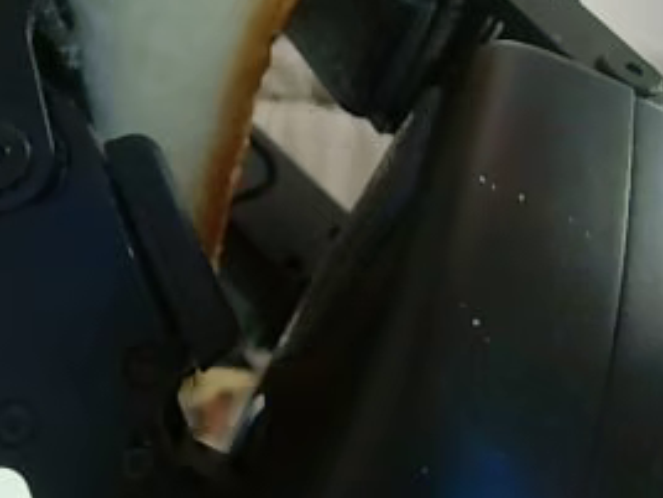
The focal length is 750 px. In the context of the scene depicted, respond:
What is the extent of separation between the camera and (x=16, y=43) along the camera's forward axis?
0.071 m

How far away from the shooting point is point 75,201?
7.0cm

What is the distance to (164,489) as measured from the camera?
68 mm

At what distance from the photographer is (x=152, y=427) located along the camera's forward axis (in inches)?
2.69

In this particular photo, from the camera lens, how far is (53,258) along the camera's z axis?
0.069 metres

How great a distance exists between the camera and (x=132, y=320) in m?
0.069

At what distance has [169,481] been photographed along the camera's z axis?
0.223 feet

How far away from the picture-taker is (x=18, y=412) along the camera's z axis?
0.068 m
